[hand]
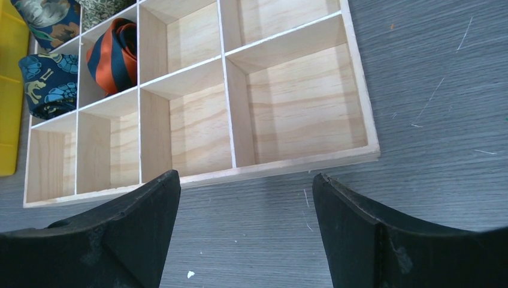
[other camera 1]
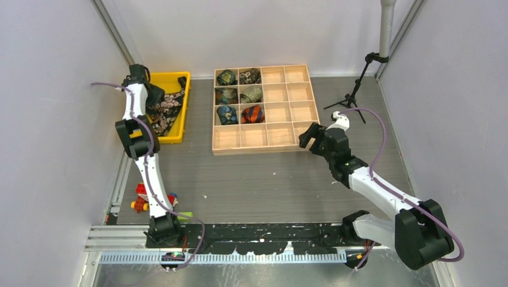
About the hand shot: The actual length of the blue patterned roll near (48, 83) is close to 0.086m.
